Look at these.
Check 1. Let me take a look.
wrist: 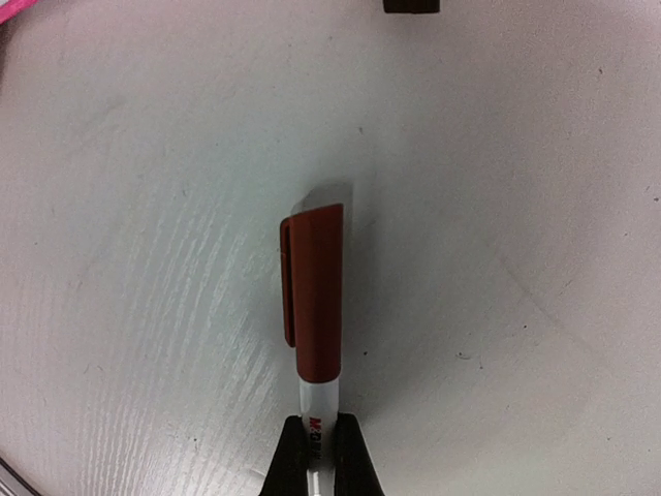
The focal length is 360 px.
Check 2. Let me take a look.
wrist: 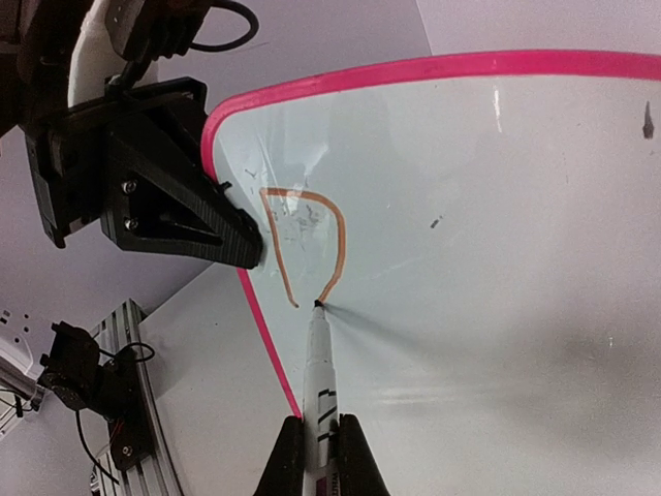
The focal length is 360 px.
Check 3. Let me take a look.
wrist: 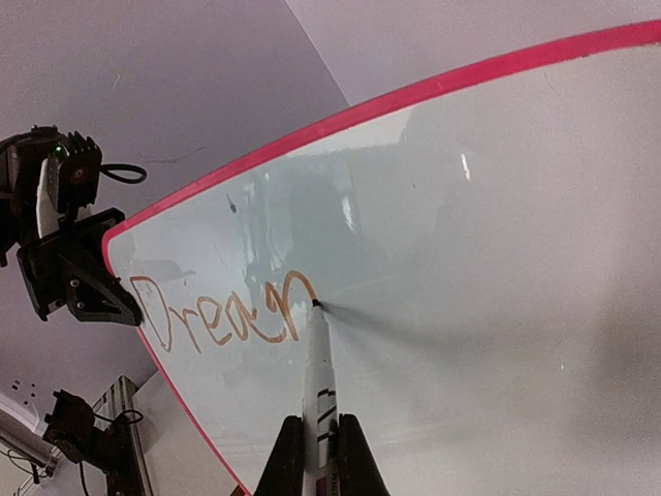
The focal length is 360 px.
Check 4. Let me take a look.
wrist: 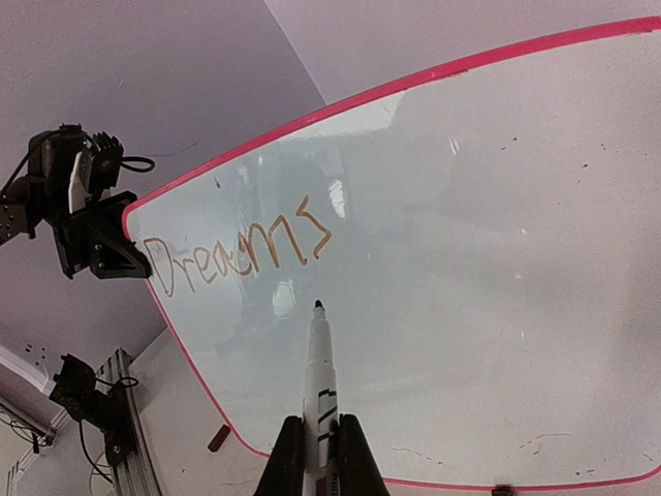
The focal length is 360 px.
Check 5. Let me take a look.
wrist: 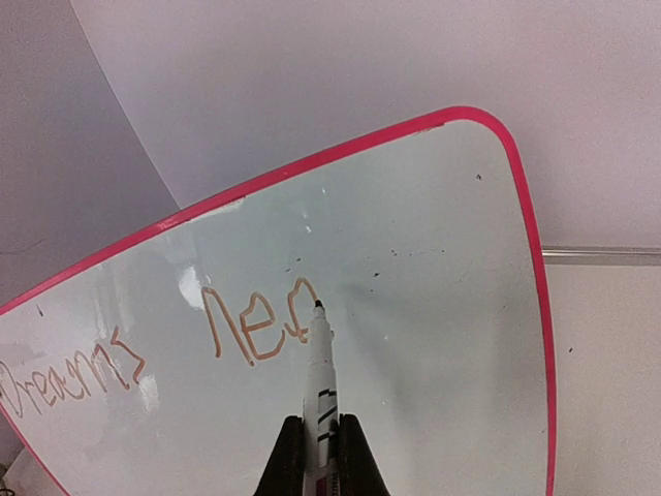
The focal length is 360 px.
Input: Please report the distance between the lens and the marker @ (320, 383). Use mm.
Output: Close to 100 mm.
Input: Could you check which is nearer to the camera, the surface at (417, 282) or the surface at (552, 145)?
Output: I'd say the surface at (417, 282).
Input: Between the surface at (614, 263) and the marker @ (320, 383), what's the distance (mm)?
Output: Roughly 472 mm.
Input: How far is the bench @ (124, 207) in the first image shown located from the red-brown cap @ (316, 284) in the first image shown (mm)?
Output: It's about 66 mm.
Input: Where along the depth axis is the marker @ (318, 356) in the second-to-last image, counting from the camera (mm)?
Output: 114 mm or so.
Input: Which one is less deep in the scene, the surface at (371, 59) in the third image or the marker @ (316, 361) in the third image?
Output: The closer one is the marker @ (316, 361) in the third image.
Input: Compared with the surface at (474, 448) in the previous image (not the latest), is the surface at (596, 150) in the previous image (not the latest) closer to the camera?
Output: yes
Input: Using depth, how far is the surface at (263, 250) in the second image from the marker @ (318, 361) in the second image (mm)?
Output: Around 52 mm.
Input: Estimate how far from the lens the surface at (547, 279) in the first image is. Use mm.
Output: Approximately 88 mm.
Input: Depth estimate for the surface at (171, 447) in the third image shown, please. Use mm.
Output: The surface at (171, 447) in the third image shown sits about 453 mm away.
